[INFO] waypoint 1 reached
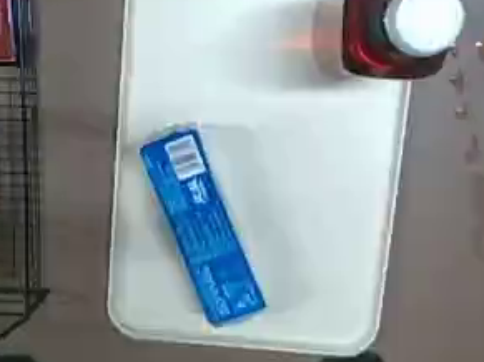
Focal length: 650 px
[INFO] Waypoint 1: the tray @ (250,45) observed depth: 0.592 meters.
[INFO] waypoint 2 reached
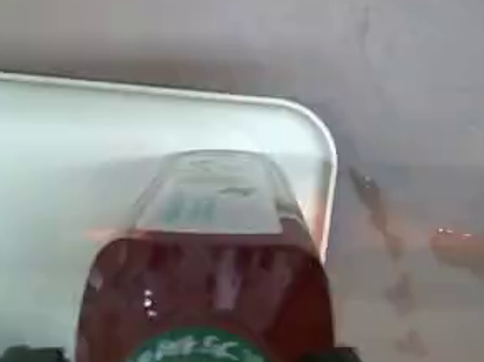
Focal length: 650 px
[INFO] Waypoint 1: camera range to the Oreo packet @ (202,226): 0.563 meters.
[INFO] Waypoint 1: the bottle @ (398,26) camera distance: 0.351 meters.
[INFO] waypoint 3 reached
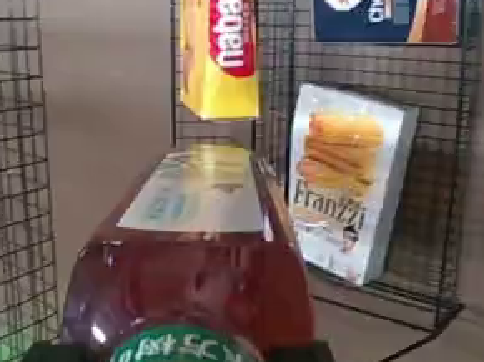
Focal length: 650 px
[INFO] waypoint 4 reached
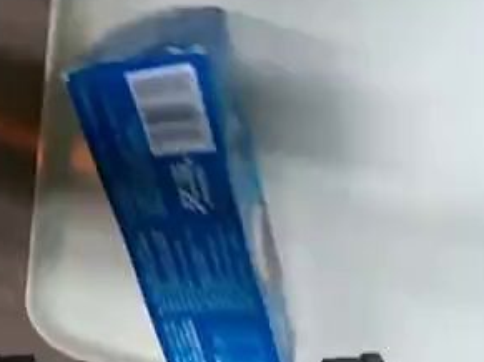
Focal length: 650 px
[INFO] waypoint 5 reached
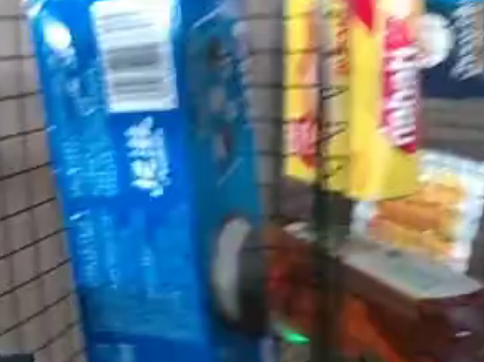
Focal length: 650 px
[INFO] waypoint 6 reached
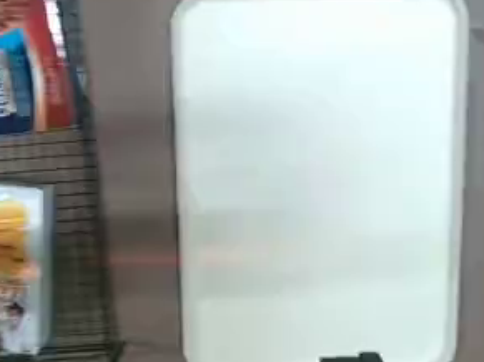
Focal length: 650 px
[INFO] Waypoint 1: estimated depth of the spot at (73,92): 0.599 meters.
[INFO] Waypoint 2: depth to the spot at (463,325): 0.367 meters.
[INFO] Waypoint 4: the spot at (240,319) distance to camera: 0.275 meters.
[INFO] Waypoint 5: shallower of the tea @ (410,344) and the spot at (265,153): The tea @ (410,344).
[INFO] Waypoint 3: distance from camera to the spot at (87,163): 0.825 meters.
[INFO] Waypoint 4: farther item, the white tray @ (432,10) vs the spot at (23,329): The spot at (23,329).
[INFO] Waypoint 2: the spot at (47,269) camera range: 0.354 meters.
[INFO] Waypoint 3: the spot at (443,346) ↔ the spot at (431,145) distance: 0.182 meters.
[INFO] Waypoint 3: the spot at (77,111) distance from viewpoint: 0.816 meters.
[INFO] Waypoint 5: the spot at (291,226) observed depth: 0.429 meters.
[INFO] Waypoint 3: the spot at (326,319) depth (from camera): 0.650 meters.
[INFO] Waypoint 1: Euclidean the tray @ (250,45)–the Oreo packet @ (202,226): 0.173 meters.
